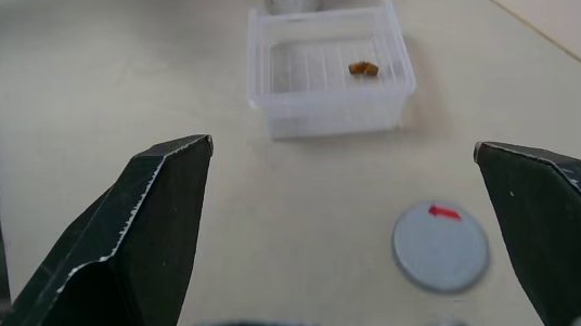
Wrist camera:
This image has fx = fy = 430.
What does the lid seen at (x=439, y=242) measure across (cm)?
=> 5.1 centimeters
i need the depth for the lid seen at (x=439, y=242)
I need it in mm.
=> 232 millimeters
